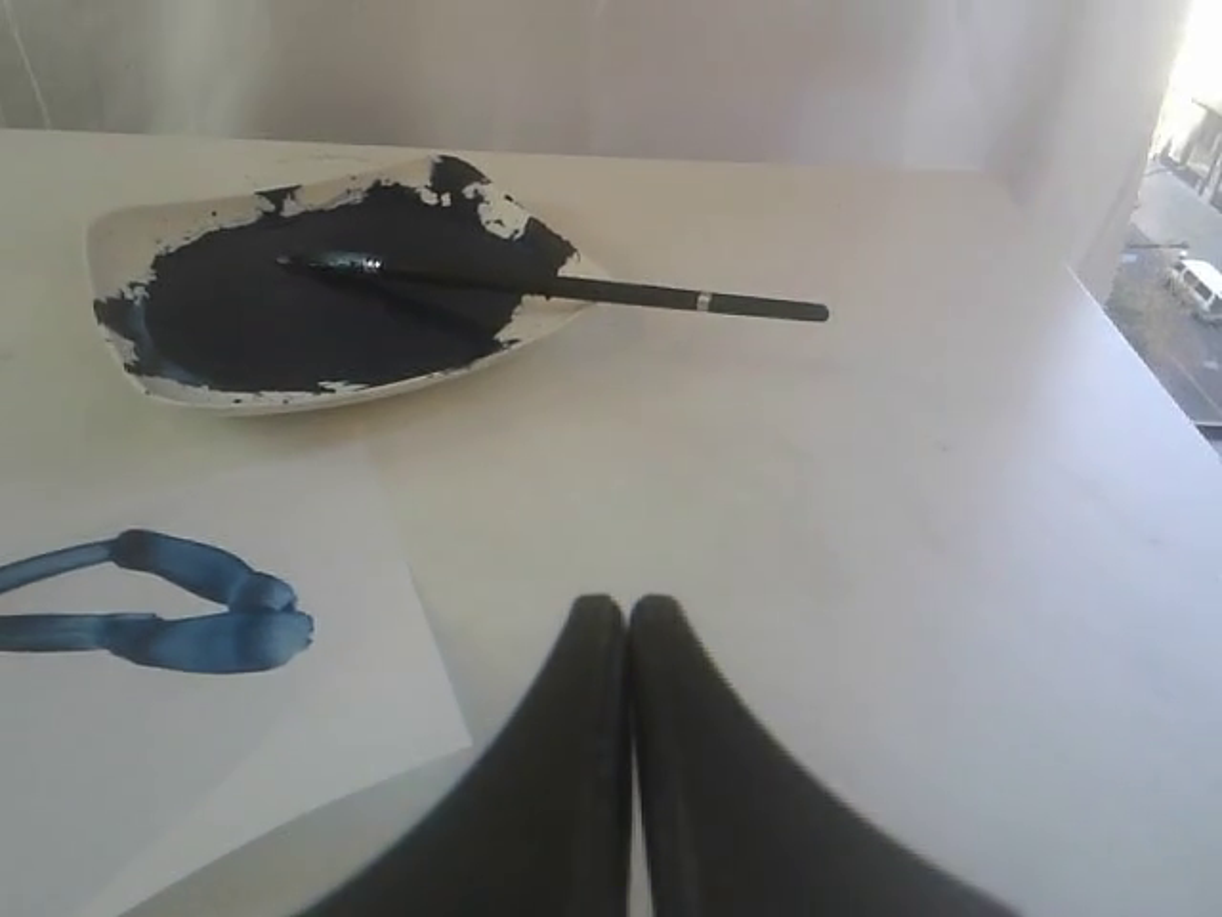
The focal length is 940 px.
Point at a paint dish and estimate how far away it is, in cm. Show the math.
Pixel: (218, 329)
Opposite edges: (99, 329), (575, 248)
Size in the image = sqrt((575 - 99)^2 + (329 - 248)^2) = 483 px
Real size ≈ 24.9 cm
Distance from the camera = focal length * real size / size in the image = 940 * 24.9 / 483 = 48.5 cm
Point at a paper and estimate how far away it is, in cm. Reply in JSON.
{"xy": [155, 755], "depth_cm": 29.0}
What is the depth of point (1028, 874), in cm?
27.0
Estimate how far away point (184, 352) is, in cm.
46.6
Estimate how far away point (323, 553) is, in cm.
36.4
